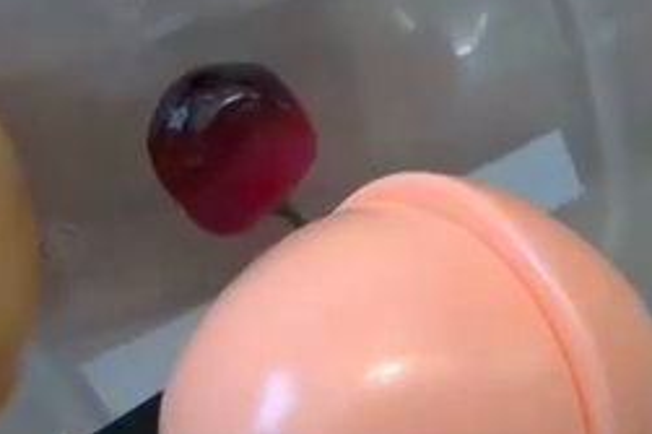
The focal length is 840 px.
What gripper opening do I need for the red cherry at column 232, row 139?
0.9 inches
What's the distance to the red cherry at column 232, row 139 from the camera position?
4.5 inches
